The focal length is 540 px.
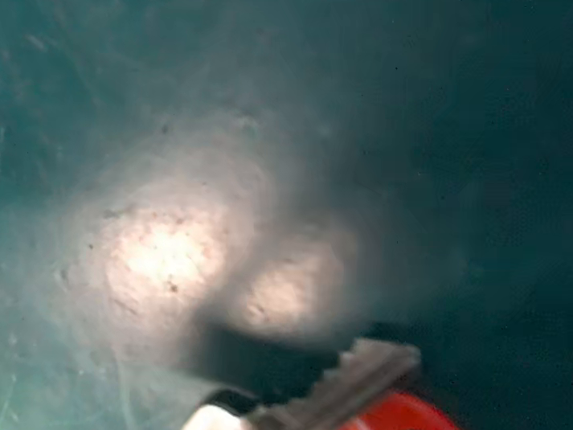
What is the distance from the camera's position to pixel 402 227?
8.9 cm

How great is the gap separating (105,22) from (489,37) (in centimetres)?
5.6

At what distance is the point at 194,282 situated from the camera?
10.2 cm

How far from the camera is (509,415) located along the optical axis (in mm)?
94

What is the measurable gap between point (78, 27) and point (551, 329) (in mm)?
83

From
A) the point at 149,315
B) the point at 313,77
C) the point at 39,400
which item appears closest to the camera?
the point at 313,77

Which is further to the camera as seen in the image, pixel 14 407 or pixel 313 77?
pixel 14 407

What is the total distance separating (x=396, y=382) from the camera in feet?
0.311

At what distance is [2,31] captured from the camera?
95 mm

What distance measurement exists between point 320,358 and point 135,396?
4.4 cm

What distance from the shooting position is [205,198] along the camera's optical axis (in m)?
0.096

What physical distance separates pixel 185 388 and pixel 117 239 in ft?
0.107

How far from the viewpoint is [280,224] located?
0.307 feet

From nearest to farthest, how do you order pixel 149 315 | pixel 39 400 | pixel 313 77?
pixel 313 77 → pixel 149 315 → pixel 39 400

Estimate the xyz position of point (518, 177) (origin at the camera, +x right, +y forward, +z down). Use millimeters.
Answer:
(27, 83, -5)

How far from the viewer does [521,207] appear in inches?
3.30

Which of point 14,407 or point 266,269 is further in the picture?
point 14,407

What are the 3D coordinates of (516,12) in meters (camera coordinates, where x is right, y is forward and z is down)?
(0.025, 0.076, -0.022)

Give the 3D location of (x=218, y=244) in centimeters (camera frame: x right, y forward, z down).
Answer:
(-1.2, 9.8, 0.5)

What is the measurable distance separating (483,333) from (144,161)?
0.188 feet

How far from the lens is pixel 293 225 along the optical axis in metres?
0.093
